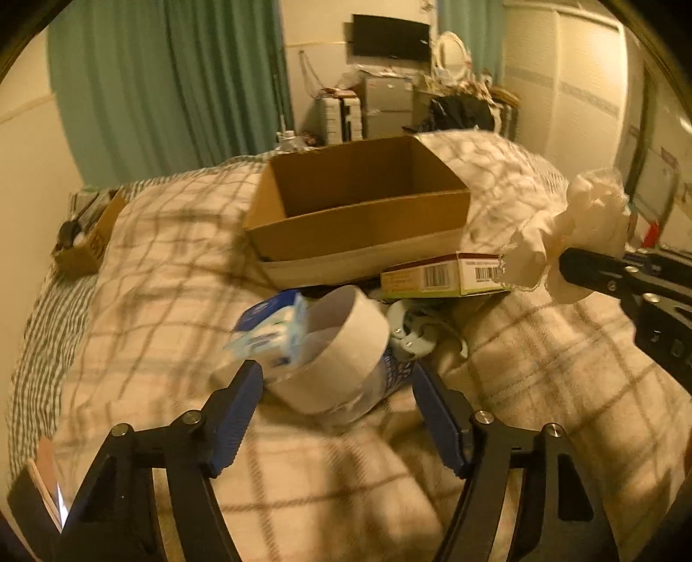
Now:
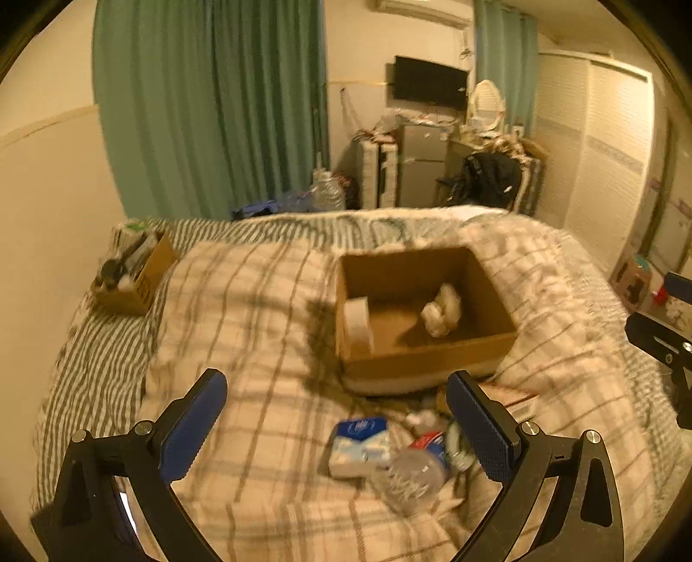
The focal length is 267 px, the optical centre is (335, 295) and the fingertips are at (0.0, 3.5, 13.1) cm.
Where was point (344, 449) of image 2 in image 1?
[237, 338]
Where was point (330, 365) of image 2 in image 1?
[252, 258]
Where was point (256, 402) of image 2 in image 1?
[165, 298]
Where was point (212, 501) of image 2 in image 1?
[99, 403]
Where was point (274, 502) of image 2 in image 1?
[153, 397]
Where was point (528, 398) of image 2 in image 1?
[491, 257]
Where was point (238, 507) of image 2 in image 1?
[116, 405]
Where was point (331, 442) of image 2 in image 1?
[233, 330]
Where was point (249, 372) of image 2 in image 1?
[162, 269]
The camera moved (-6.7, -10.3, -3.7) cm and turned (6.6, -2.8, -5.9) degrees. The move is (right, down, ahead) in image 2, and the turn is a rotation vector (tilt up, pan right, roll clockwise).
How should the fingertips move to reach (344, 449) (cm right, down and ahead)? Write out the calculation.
In image 1: (237, 338)
Lens distortion: too large to triangulate
Estimated depth: about 21.1 cm
Right of the camera: about 0.8 cm
Down from the camera: about 13.9 cm
From the fingertips = (right, down, depth) - fingertips = (0.8, 13.9, 21.1) - (0.0, 3.5, 13.1) = (0.8, 10.4, 8.0) cm
If I closed now, would that point be between the fingertips? no
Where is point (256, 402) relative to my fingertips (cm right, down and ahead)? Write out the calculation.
In image 1: (165, 298)
Lens distortion: too large to triangulate
Estimated depth: about 26.2 cm
Right of the camera: about -8.5 cm
Down from the camera: about 11.5 cm
From the fingertips = (right, down, depth) - fingertips = (-8.5, 11.5, 26.2) - (0.0, 3.5, 13.1) = (-8.5, 8.0, 13.1) cm
If I closed now, would that point be between the fingertips? no
